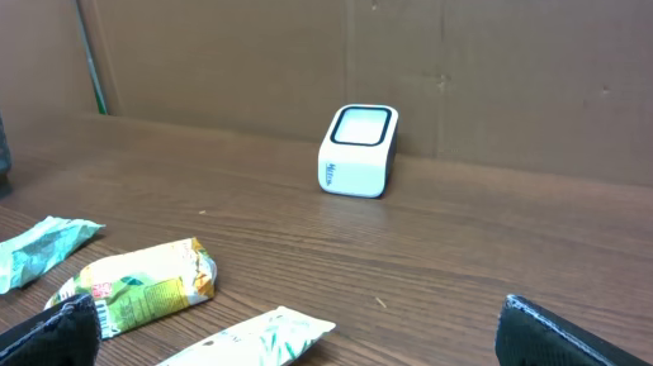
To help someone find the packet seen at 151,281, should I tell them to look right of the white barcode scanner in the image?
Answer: no
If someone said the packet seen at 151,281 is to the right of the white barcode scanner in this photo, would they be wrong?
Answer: yes
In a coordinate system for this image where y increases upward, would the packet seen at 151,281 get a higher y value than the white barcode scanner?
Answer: no
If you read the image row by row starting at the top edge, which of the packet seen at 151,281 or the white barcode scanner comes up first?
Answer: the white barcode scanner
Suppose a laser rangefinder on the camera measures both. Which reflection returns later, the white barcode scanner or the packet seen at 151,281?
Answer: the white barcode scanner
